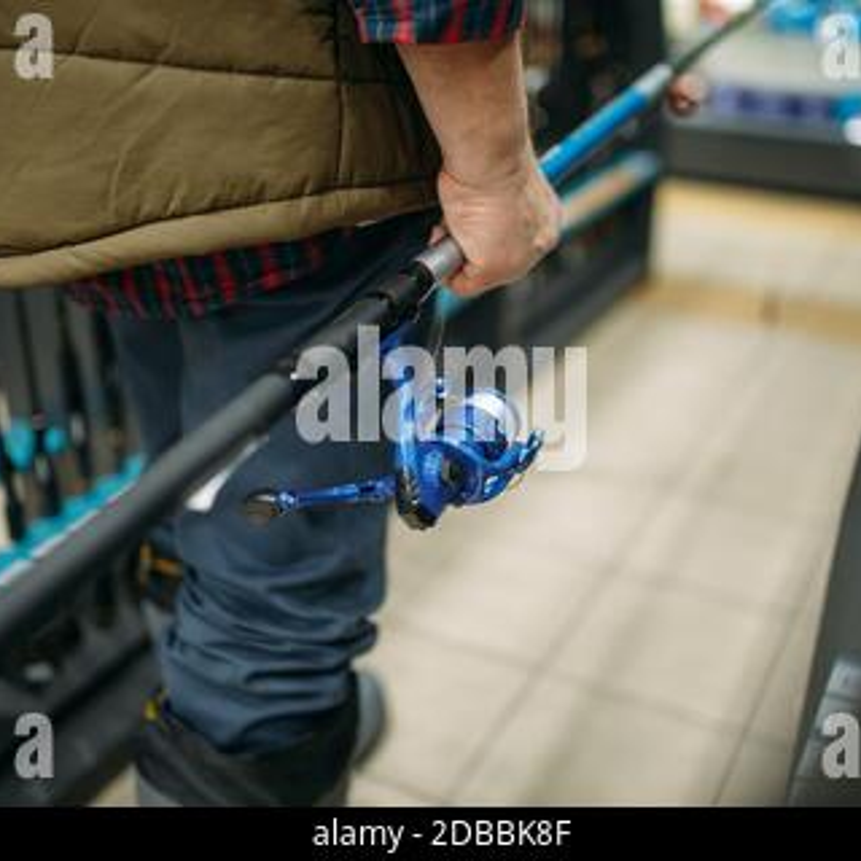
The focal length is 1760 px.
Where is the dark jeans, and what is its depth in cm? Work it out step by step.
Location: (289, 566)
Endpoints: (262, 749), (267, 297)
Size in pixels = √((267 − 262)² + (749 − 297)²) = 452 px
Real size ≈ 46.0 cm
Depth = focal length × real size / size in pixels = 1760 × 46.0 / 452 = 179.1 cm
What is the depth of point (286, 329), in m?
1.676
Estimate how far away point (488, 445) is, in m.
1.530
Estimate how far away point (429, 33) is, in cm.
144.3
